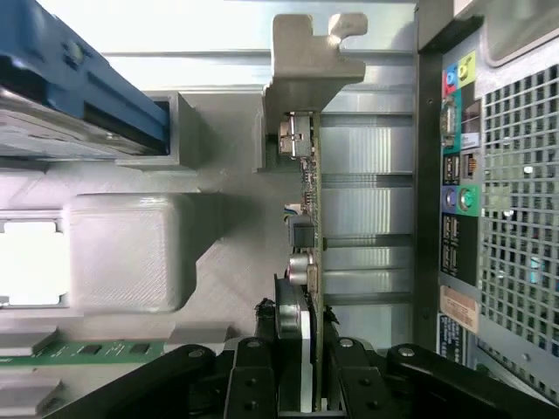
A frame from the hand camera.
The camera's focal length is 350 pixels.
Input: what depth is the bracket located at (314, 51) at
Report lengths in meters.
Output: Approximately 0.093 m.
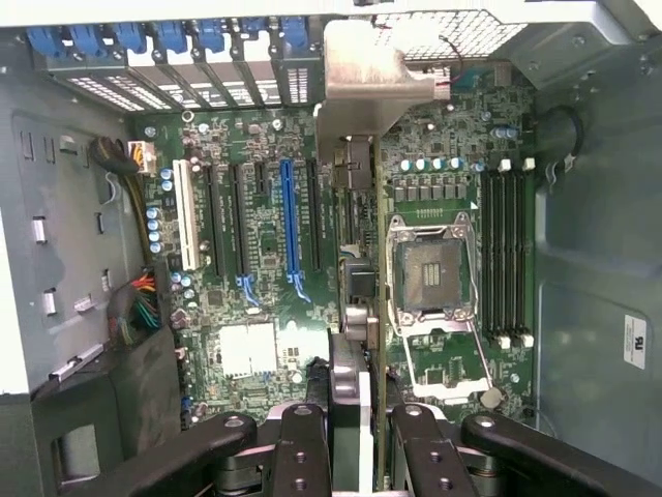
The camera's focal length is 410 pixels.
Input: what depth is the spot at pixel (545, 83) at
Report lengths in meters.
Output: Approximately 0.274 m.
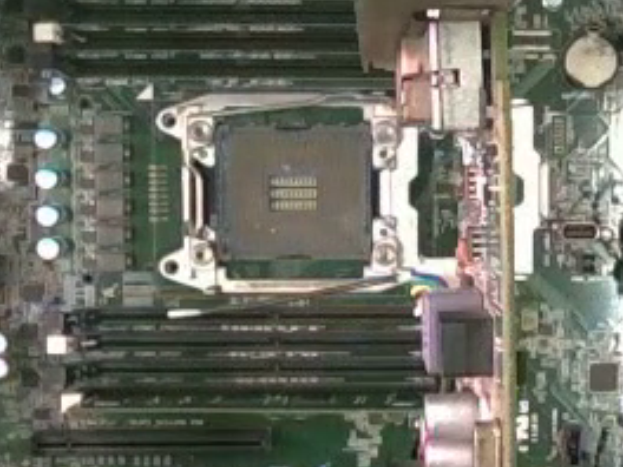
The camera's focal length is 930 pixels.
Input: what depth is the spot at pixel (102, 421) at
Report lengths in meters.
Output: Approximately 0.365 m.
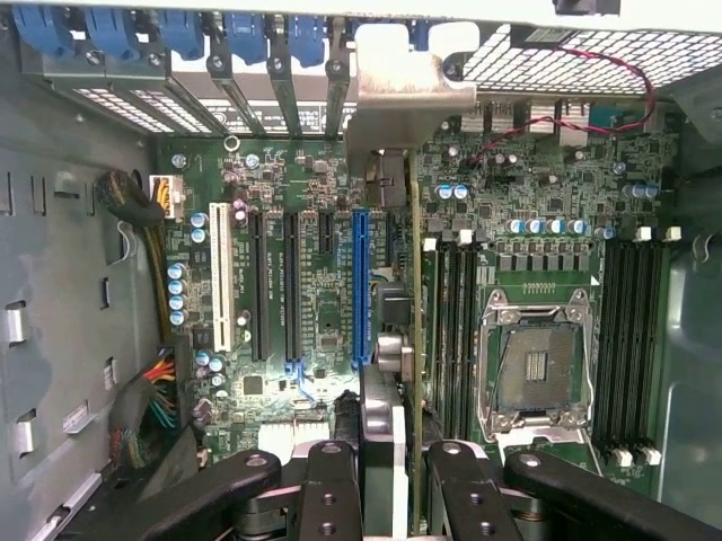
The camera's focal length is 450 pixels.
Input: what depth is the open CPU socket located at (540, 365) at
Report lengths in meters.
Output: Approximately 0.289 m.
